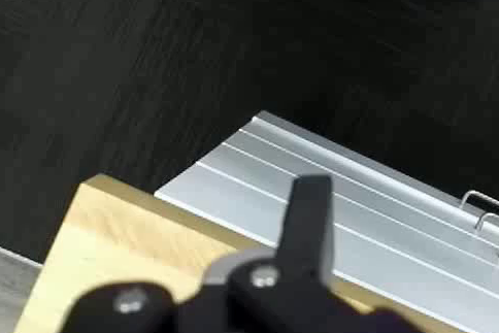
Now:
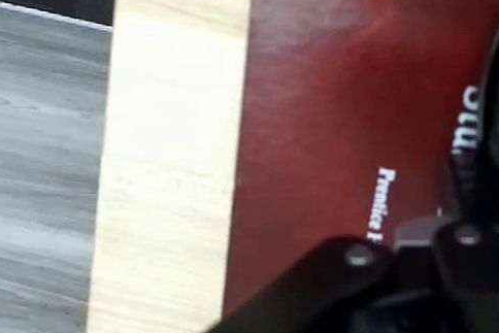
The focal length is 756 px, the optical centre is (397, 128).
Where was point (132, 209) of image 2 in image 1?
out of view
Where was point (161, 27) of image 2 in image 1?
out of view
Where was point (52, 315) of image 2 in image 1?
out of view
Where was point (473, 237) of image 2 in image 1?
on the gripper
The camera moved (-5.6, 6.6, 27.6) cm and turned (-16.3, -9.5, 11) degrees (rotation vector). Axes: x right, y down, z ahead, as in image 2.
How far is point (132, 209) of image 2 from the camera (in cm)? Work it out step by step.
In image 1: out of view, so can't triangulate
Estimated depth: about 22.1 cm
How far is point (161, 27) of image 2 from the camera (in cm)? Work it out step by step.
In image 1: out of view, so can't triangulate
Estimated depth: about 20.1 cm
